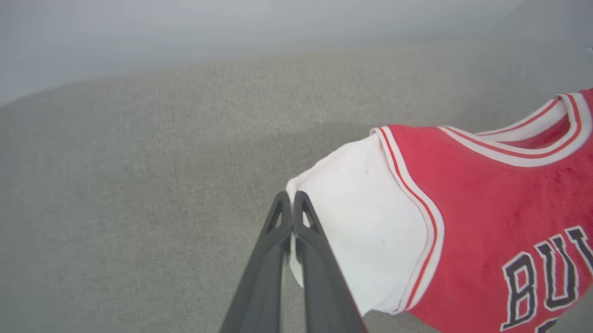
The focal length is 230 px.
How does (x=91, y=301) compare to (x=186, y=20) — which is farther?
(x=186, y=20)

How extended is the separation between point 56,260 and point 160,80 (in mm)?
211

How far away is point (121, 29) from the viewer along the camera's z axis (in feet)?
0.997

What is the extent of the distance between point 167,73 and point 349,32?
13.69 inches

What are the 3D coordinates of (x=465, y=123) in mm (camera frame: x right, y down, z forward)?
(226, -48, 297)

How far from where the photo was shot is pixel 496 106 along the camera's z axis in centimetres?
31.8

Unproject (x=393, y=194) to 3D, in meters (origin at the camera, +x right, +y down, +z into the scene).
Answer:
(0.077, 0.027, 0.179)

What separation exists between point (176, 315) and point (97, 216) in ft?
0.398

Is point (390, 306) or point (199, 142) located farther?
point (199, 142)

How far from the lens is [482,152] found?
8.31 inches

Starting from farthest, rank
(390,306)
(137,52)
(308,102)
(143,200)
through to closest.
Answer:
1. (137,52)
2. (308,102)
3. (143,200)
4. (390,306)

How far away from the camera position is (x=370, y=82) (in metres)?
0.300

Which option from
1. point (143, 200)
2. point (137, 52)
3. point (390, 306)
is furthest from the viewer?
point (137, 52)

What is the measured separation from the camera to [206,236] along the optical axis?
21.8 cm

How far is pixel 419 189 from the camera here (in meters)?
0.189

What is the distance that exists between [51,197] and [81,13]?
0.228 m

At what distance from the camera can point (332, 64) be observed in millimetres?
303

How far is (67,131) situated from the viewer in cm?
23.6

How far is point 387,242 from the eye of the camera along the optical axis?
0.547ft

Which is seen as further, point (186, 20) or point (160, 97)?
point (186, 20)

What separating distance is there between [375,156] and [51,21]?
0.414m

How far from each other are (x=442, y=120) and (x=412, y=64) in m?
0.094

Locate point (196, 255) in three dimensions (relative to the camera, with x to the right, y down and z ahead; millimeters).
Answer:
(-93, 91, 213)
